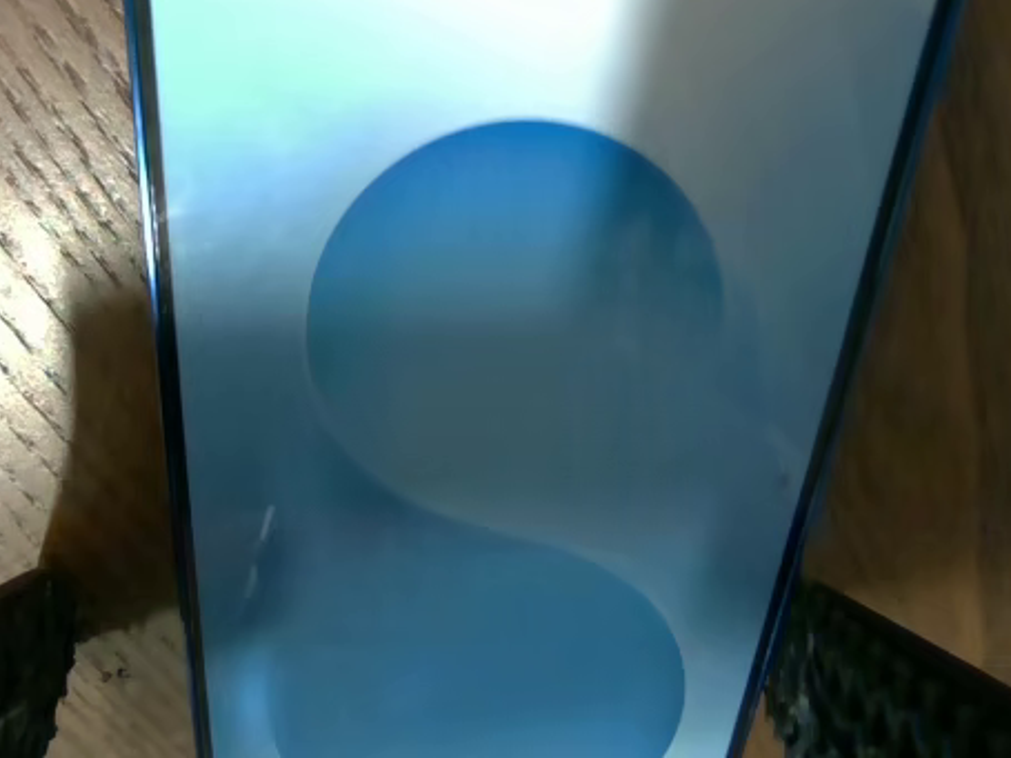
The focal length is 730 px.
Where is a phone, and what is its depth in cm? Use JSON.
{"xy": [523, 172], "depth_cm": 7.6}
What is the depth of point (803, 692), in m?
0.088
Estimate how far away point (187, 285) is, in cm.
8.1
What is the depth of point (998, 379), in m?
0.092
